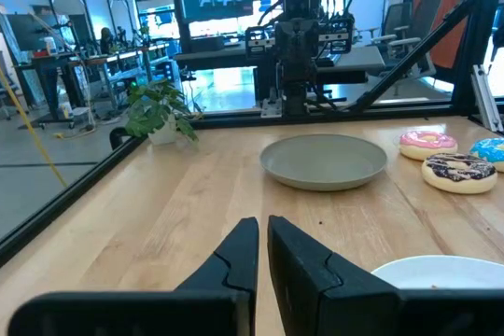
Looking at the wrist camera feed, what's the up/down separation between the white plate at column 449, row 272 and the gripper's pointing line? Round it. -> Down by 11 cm.
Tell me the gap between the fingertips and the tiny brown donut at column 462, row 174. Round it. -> 40 cm.
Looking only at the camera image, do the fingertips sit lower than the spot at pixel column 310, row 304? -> No.
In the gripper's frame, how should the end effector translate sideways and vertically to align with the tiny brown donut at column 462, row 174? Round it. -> Right by 29 cm and down by 8 cm.
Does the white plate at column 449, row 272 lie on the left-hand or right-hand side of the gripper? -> Right.
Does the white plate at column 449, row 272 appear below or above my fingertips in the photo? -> Below.
